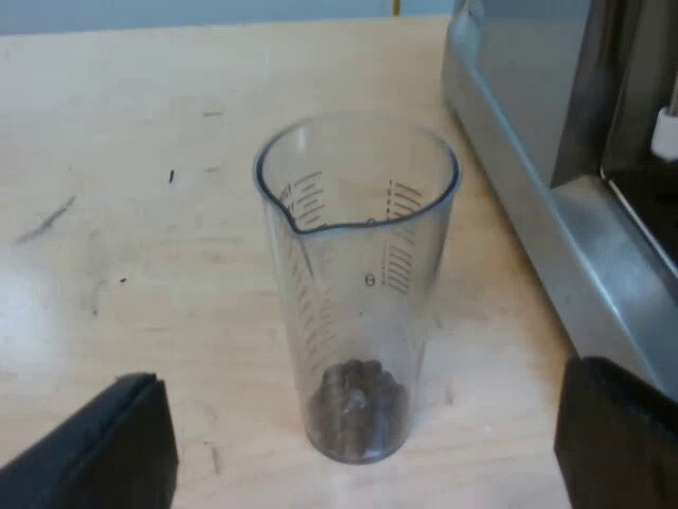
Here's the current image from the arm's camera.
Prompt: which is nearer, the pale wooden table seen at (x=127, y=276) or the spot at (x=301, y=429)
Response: That's the spot at (x=301, y=429).

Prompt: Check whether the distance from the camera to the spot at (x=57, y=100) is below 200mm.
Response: nope

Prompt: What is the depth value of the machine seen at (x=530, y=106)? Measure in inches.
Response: Around 10.9in.

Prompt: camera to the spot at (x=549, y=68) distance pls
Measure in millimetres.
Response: 256mm or so.

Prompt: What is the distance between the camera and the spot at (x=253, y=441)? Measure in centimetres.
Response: It's 23.4cm away.

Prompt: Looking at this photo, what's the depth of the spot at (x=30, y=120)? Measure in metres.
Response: Roughly 0.409m from the viewpoint.

